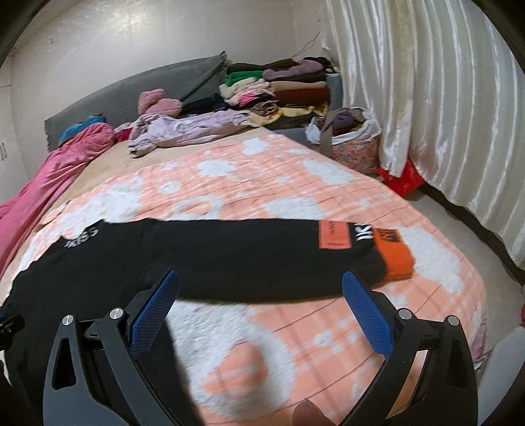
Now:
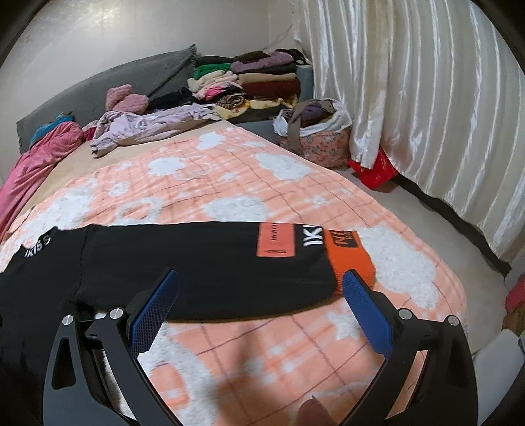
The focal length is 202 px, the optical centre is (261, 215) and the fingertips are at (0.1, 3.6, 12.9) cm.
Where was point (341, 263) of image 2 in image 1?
[388, 254]
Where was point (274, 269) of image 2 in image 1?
[333, 259]
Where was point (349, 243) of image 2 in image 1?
[392, 238]
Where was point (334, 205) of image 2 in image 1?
[377, 208]
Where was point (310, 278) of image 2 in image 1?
[363, 266]
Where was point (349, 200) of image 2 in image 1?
[390, 204]
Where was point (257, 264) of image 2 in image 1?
[317, 255]
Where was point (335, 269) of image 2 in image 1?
[384, 258]
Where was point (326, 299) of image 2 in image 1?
[377, 283]
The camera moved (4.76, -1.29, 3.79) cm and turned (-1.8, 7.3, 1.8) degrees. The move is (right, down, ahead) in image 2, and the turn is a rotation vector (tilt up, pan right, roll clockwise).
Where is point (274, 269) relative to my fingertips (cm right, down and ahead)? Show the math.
Match in image 1: (333, 259)
Lens distortion: too large to triangulate
Depth by eye ≈ 19.7 cm
Right of the camera ≈ 1.3 cm
Down from the camera ≈ 5.5 cm
Offset = (right, down, depth) - fingertips = (1.3, 5.5, 19.7) - (0.1, 3.6, 12.9) = (1.2, 1.9, 6.8) cm
Is that point where the fingertips would close? no
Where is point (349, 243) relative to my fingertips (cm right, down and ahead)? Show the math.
Match in image 1: (392, 238)
Lens distortion: too large to triangulate
Depth by eye ≈ 21.3 cm
Right of the camera ≈ 10.1 cm
Down from the camera ≈ 3.2 cm
Offset = (right, down, depth) - fingertips = (10.1, 3.2, 21.3) - (0.1, 3.6, 12.9) = (10.0, -0.4, 8.4) cm
Is that point where the fingertips would close? no
